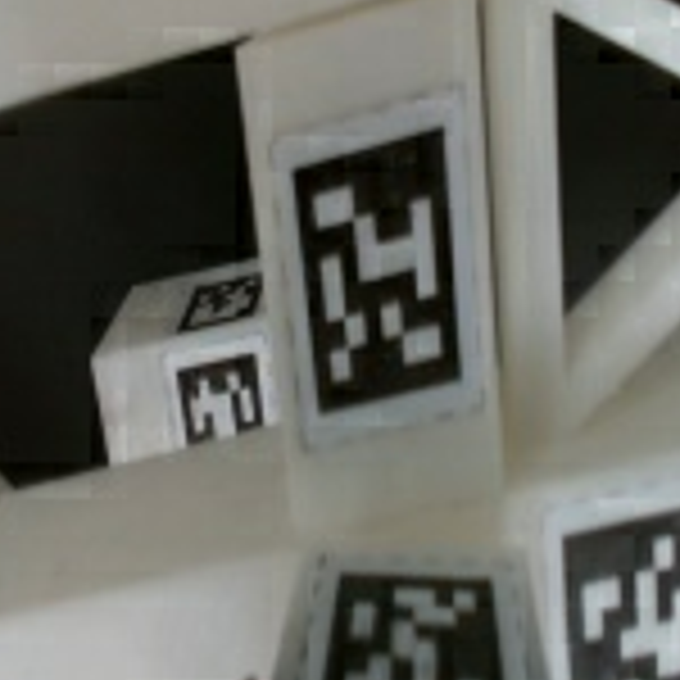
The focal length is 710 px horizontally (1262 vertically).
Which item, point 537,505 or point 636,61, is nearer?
point 537,505

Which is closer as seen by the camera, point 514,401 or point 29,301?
point 514,401

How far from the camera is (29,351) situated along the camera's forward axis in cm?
20.4

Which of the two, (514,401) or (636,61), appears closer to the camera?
(514,401)

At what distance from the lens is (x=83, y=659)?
0.369 ft

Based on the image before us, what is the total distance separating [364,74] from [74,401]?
0.14m

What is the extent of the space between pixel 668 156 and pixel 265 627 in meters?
0.14

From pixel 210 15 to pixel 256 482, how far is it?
44 mm

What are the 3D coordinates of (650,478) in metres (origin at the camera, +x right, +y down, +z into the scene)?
(0.044, 0.011, 0.102)

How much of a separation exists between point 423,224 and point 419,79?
0.01 m

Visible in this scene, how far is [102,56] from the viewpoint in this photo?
0.315 feet

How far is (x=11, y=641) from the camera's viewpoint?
11.2cm

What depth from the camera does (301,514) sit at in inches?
4.22

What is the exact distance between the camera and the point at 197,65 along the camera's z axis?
18.8cm

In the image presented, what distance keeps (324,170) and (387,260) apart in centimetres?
1.1

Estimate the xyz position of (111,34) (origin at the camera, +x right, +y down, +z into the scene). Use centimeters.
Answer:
(-3.0, -2.3, 9.5)

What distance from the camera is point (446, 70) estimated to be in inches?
3.72

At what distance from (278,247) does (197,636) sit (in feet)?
0.12

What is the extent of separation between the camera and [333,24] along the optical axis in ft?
0.31

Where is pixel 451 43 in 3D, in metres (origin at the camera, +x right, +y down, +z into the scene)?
(0.014, -0.022, 0.094)

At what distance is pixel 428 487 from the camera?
0.10 m
